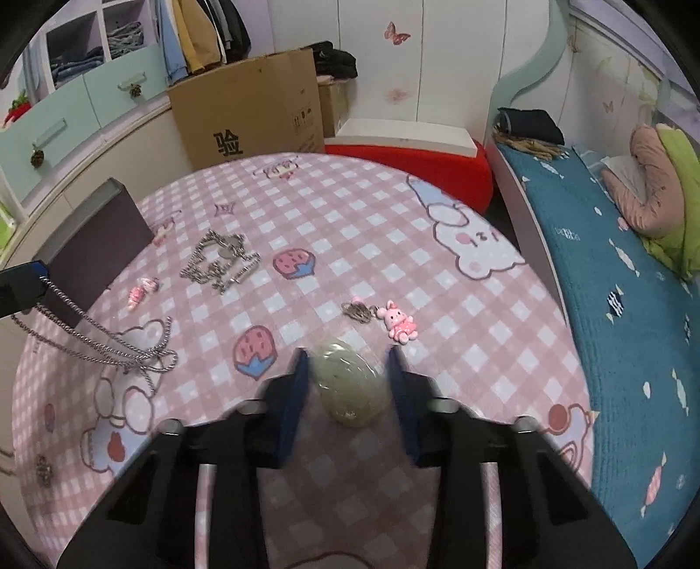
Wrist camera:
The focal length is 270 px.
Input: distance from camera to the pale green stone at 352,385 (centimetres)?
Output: Approx. 11.5 cm
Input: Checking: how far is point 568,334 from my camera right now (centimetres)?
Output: Approx. 12.9 cm
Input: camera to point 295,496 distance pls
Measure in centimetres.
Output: Approx. 9.6 cm
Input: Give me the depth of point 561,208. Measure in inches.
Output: Approx. 25.8 in
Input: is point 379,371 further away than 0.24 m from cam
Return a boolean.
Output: False
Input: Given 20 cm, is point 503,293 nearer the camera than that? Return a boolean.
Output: True
